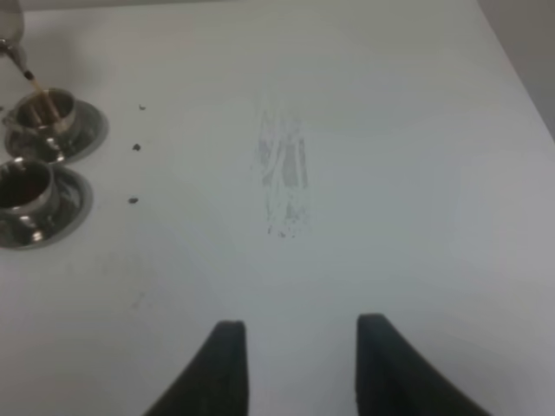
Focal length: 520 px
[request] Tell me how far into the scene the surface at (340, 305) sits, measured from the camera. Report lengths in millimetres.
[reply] It's 406 mm away.
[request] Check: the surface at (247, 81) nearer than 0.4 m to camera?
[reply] no
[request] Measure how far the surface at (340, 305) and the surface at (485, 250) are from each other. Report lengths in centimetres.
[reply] Just about 13.3 cm.
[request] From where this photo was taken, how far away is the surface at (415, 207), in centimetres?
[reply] Roughly 46.6 cm.
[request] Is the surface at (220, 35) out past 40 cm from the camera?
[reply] yes
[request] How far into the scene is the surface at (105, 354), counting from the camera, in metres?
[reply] Estimated at 0.384 m.
